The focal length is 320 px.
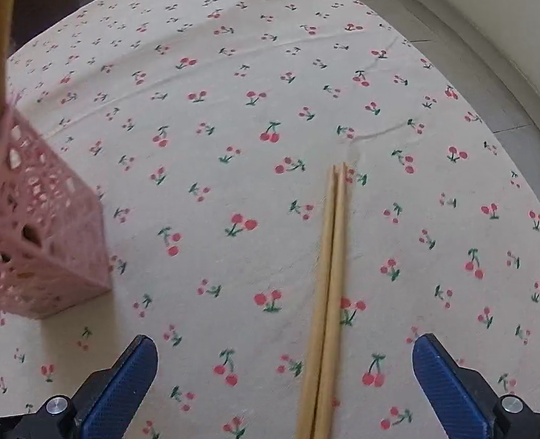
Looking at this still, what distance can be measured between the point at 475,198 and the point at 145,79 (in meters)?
0.260

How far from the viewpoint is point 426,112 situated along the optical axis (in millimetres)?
202

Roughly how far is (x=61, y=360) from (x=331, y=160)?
0.208 meters

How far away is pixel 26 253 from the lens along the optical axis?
0.328 ft

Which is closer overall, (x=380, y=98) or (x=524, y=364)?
(x=524, y=364)

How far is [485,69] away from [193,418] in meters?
0.861

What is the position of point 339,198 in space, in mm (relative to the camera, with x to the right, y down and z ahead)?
(39, -12, 176)

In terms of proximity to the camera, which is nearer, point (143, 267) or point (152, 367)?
point (152, 367)

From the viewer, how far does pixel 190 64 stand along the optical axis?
233mm

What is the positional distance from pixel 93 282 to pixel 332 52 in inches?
9.24

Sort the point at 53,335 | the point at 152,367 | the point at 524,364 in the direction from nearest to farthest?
the point at 152,367 < the point at 524,364 < the point at 53,335

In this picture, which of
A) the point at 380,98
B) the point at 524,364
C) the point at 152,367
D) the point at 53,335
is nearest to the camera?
the point at 152,367

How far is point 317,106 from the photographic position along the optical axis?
20.6 cm

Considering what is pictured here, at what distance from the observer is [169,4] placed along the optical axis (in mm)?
274

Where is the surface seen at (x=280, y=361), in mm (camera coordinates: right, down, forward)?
(5, 70, 146)

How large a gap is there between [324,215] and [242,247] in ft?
0.157

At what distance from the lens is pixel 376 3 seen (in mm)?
694

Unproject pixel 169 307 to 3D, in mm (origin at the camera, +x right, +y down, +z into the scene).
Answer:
(-54, 46, 161)

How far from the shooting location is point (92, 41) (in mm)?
264

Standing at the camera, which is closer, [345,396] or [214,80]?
[345,396]

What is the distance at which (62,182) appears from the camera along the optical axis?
0.470 ft

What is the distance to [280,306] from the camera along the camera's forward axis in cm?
15.7

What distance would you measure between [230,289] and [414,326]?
99 millimetres
